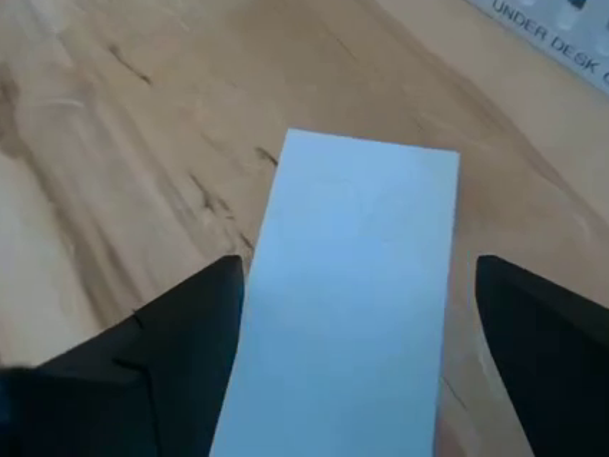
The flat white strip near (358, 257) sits 0.6 cm from the gripper's fingertips.
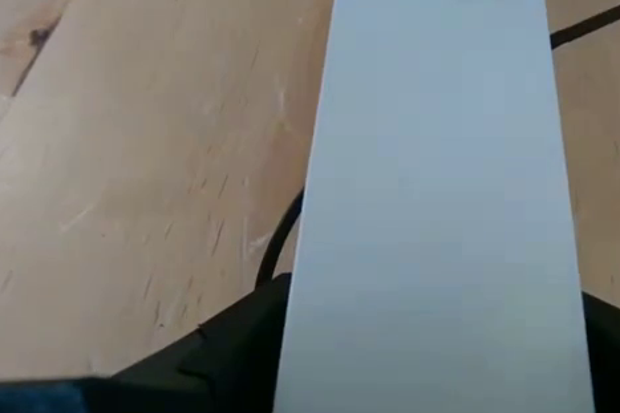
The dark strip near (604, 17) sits 13.8 cm from the gripper's fingertips.
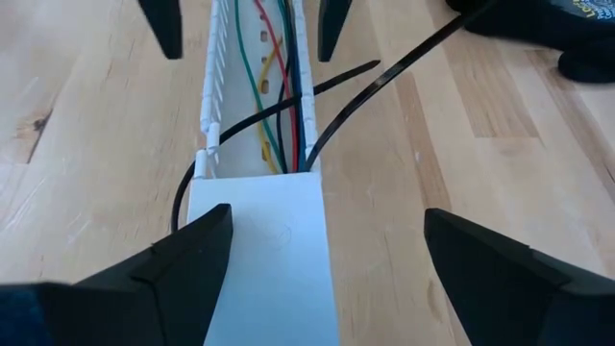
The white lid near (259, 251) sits 2.9 cm from the gripper's fingertips.
